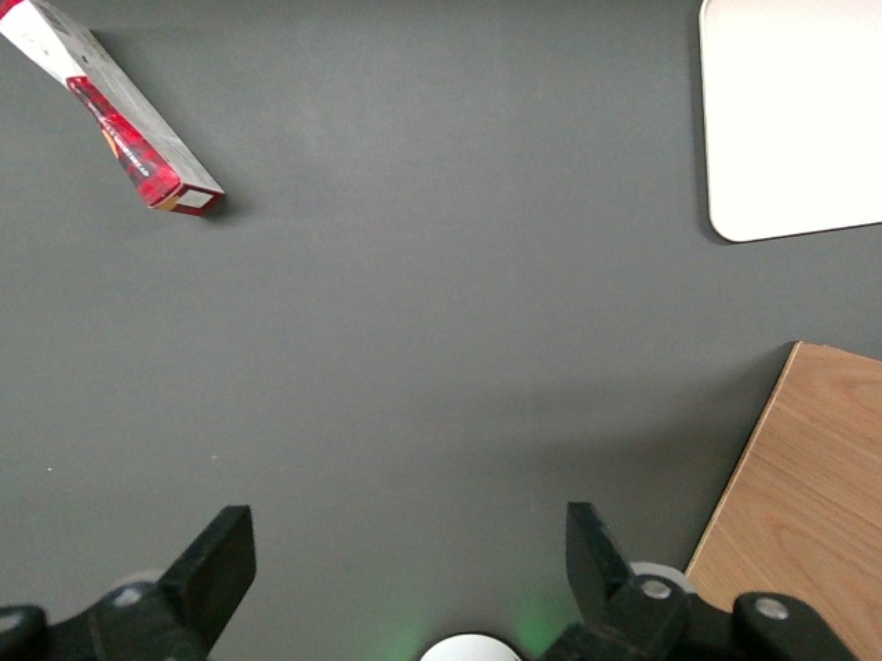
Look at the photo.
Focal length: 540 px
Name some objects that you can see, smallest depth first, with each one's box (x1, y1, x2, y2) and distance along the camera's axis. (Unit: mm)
- red and white box: [0, 0, 225, 215]; 486 mm
- brown wooden board: [688, 343, 882, 661]; 507 mm
- white rectangular tray: [700, 0, 882, 241]; 553 mm

